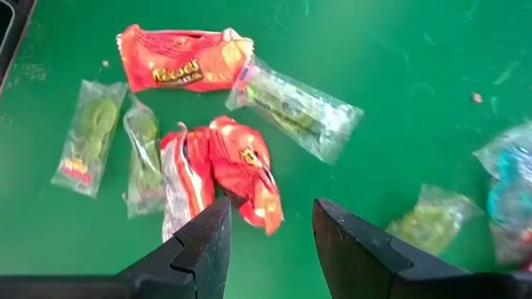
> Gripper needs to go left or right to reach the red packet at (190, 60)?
Left.
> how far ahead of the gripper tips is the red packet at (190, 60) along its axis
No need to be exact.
9cm.
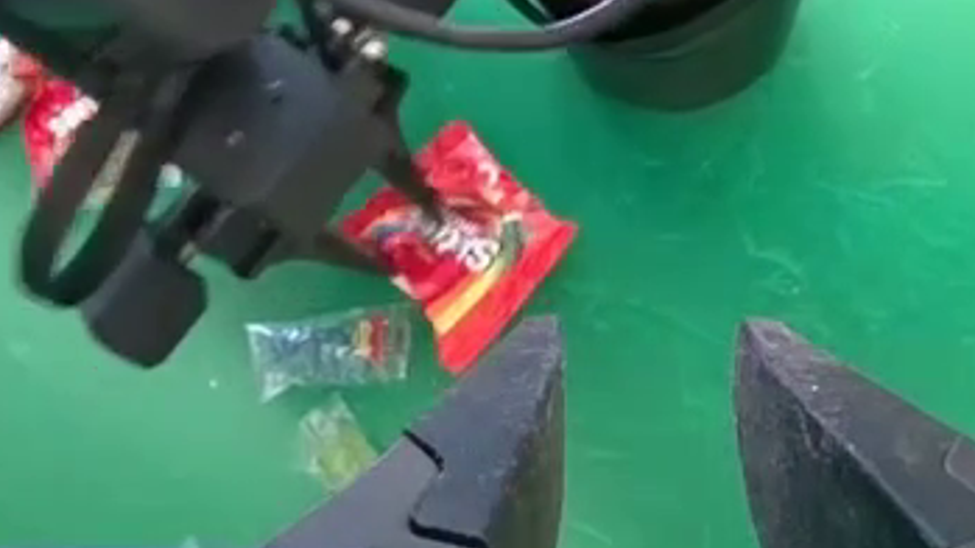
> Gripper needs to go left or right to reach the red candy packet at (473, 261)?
Left.
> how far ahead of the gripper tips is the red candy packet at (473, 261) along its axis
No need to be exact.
25cm.
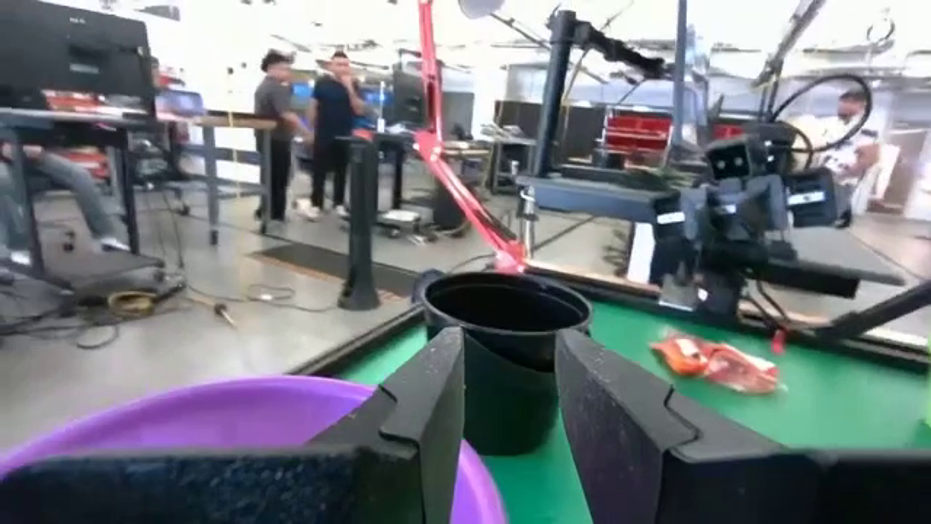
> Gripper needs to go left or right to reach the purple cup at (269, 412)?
Left.
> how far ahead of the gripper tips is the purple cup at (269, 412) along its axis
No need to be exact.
7cm.
